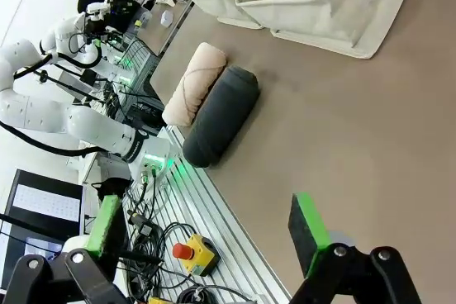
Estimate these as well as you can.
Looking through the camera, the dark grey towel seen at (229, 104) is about 0.54 meters away.
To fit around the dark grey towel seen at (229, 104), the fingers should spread 0.08 meters.
